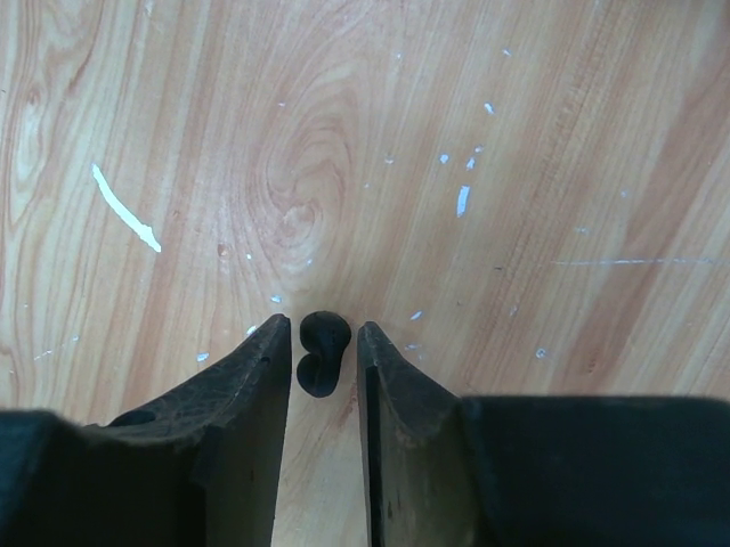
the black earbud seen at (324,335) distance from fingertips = 0.2 in.
